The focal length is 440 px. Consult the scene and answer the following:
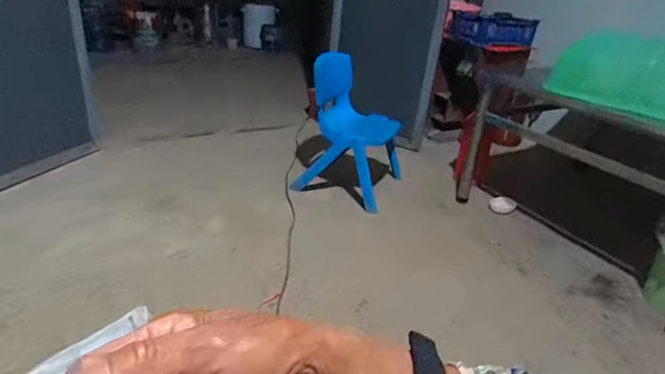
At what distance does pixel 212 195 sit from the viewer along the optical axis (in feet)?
7.276

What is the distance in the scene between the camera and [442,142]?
2388 mm

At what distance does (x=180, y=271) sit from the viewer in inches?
55.04

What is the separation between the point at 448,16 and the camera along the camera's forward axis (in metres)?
2.304

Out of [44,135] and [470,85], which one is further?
[470,85]

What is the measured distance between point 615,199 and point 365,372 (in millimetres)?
1498

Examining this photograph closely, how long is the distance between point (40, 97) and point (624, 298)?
2.119 metres

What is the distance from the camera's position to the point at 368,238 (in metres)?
2.005

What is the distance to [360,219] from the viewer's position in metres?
2.027

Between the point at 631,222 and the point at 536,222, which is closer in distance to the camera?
the point at 631,222

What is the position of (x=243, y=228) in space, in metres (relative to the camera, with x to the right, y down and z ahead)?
(-0.436, 0.204, 2.175)

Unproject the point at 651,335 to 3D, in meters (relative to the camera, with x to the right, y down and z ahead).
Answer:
(0.921, 0.430, 1.277)

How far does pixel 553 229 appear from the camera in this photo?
1790mm

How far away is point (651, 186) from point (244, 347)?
1398mm

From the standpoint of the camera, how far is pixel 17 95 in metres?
1.605

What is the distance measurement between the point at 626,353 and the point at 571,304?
0.614 ft

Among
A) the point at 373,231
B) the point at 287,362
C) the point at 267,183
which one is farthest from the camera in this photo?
the point at 267,183

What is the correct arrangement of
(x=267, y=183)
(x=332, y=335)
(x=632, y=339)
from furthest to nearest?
(x=267, y=183) → (x=632, y=339) → (x=332, y=335)

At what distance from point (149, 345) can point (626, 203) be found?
1.570 metres

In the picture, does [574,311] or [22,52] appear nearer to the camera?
[574,311]

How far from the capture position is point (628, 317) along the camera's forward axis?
129.7 centimetres

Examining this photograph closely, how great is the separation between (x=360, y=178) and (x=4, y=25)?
4.468 ft

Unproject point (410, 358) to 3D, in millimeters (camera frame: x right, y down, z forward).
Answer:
(47, 104, 268)
